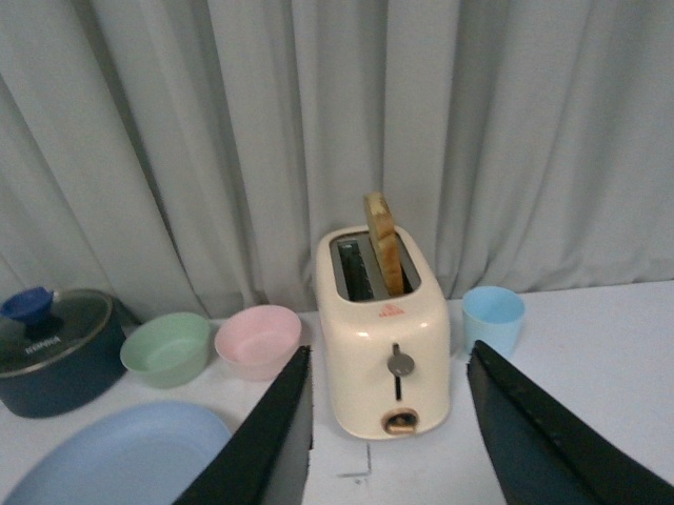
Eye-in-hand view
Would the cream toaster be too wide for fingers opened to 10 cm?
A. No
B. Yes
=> B. Yes
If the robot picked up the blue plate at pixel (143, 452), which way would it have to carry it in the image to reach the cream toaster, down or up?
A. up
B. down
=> A. up
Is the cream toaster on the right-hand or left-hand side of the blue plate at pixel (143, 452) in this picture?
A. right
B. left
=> A. right
